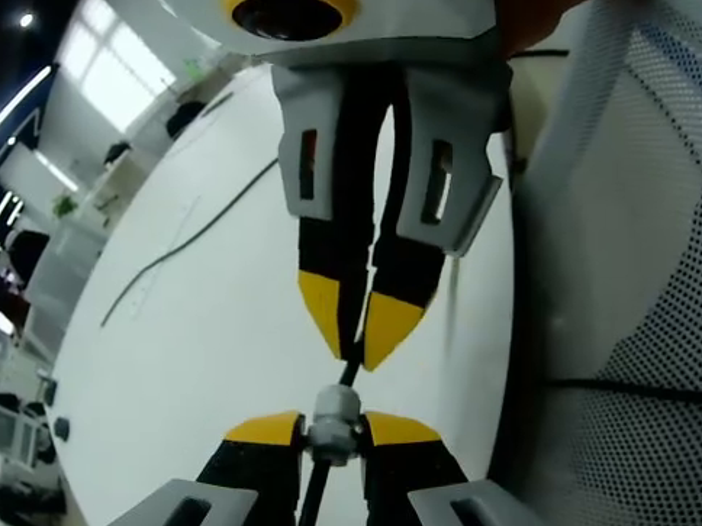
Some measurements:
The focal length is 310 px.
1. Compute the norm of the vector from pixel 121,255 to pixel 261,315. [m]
Looks like 0.651 metres.
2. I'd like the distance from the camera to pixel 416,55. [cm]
Depth: 6.9 centimetres.
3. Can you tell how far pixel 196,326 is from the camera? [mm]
362 millimetres from the camera.
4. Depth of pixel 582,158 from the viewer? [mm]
Roughly 170 millimetres from the viewpoint.
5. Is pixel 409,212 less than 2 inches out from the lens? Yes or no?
No.
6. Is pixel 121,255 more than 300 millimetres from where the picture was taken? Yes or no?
Yes.
